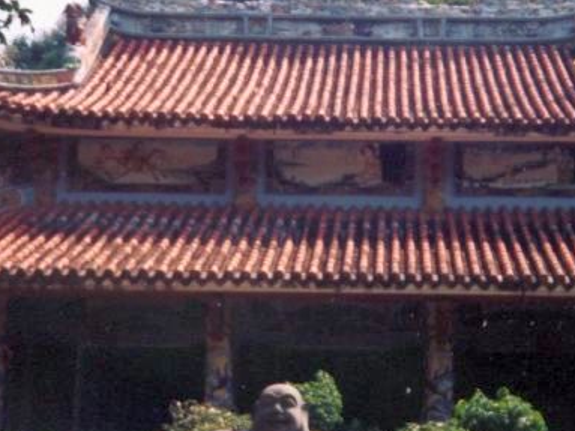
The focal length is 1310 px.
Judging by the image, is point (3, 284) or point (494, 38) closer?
point (3, 284)

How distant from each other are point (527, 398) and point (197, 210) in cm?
459

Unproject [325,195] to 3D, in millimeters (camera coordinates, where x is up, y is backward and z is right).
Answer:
(239, -16186, 463)

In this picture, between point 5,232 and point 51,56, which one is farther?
point 51,56

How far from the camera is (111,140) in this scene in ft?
53.8

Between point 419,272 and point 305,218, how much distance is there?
2.21 meters

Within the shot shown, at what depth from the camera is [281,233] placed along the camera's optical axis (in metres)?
15.4

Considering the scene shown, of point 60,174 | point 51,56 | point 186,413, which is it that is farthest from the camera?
point 51,56

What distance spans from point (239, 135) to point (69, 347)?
10.7ft

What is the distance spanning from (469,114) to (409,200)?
1.31 meters

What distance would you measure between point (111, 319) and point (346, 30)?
225 inches

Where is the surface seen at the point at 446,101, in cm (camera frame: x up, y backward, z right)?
(142, -1637, 198)

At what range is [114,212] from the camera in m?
16.0

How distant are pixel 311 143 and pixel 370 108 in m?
0.85

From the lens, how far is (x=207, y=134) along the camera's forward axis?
15.9 meters

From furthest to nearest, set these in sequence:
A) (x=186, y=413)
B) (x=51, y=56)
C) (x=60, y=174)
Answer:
(x=51, y=56)
(x=60, y=174)
(x=186, y=413)

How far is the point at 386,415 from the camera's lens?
51.4 feet

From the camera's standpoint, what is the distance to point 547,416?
1546cm

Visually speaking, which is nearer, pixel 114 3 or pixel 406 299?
pixel 406 299

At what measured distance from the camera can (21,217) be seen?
15881 mm

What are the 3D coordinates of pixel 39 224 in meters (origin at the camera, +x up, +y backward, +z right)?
(-0.11, -15.66, -2.93)

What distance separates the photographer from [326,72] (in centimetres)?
1770

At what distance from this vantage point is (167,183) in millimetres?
16365
